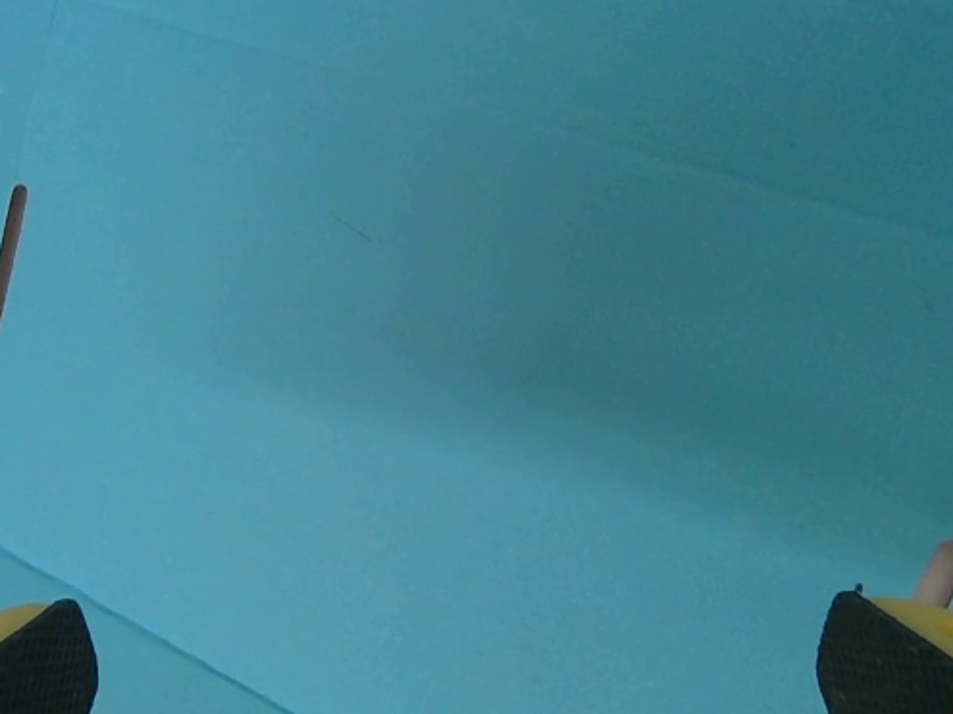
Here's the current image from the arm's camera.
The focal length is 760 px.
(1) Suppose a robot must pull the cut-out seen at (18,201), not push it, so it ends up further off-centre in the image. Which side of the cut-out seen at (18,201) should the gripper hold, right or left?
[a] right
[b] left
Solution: b
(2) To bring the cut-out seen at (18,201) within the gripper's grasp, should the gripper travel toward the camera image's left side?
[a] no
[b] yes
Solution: b
